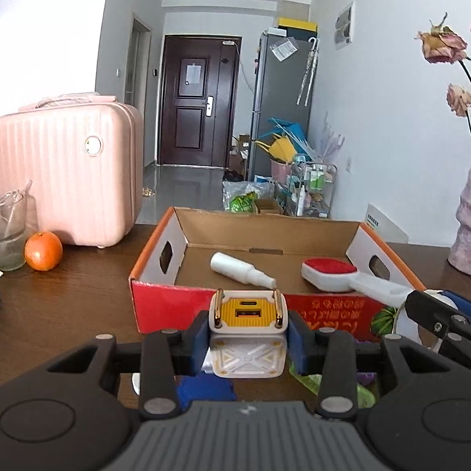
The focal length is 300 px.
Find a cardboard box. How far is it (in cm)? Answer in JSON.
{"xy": [263, 204], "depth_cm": 244.6}
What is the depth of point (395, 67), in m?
1.16
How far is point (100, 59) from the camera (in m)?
2.07
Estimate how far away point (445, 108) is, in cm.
85.0
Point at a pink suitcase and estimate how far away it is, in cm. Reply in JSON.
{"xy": [79, 145], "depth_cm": 37.8}
